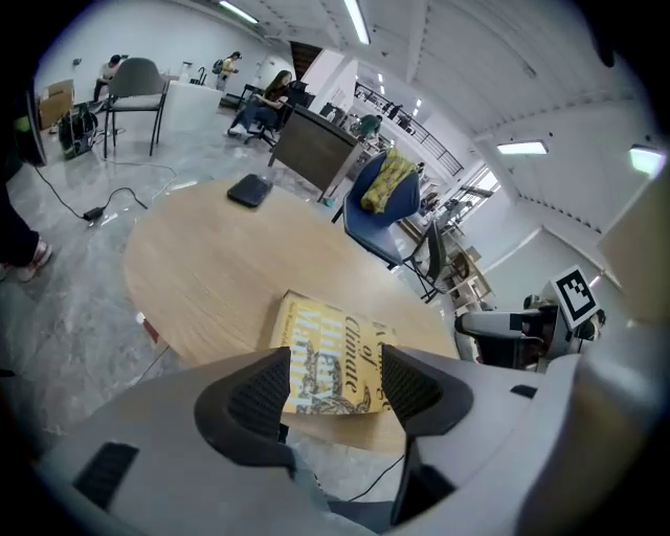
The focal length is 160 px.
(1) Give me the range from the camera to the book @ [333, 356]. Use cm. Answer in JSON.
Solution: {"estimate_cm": 20.3}
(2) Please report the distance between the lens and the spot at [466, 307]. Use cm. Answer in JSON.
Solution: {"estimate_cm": 220.7}
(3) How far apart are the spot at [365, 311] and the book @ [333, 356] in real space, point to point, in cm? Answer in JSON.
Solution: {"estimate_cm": 15.5}
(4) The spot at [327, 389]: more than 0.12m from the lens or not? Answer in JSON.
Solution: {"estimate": true}
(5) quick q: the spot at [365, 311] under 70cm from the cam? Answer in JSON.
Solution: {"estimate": true}
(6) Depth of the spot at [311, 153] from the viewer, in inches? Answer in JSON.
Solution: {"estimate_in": 52.4}
